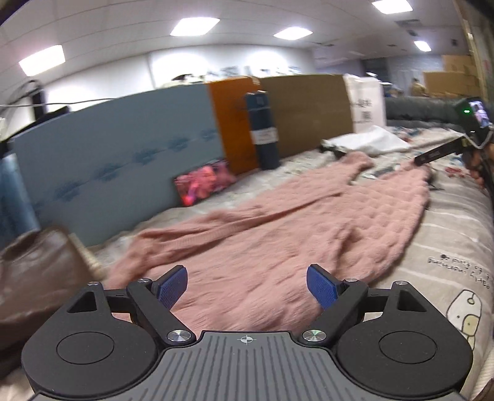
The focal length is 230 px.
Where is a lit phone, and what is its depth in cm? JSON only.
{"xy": [204, 182], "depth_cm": 52.4}
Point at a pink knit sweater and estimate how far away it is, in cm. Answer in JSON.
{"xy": [278, 231], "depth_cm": 28.6}
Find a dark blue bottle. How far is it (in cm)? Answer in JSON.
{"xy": [262, 133], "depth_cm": 59.4}
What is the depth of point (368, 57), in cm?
431.5
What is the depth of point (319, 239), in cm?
24.2
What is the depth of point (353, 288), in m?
0.087
